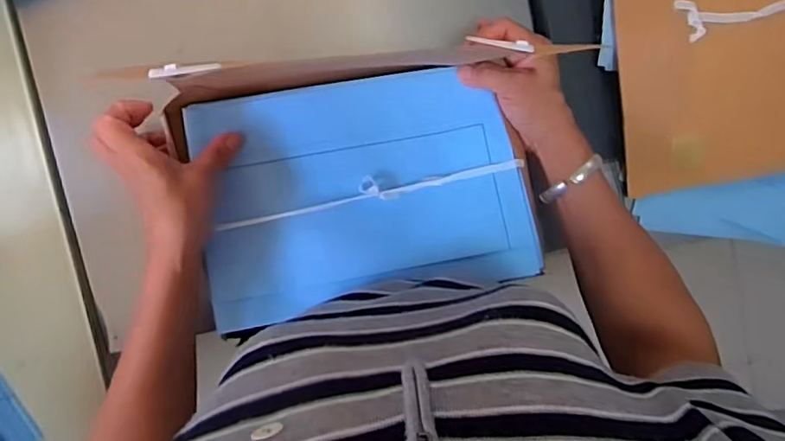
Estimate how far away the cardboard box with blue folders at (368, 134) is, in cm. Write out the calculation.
Opposite edges: (164, 80), (601, 45)
True size ≈ 41.2 cm
Size in the image = sqrt((601 - 164)^2 + (80 - 45)^2) = 438 px
Focal length ≈ 570 px
Distance from the camera = focal length * true size / size in the image = 570 * 41.2 / 438 = 53.6 cm
